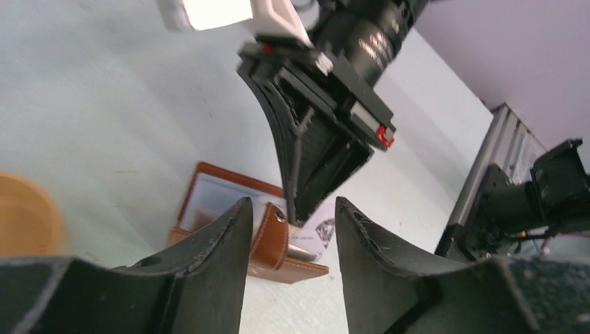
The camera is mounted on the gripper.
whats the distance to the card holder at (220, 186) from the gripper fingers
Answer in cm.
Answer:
13.5 centimeters.
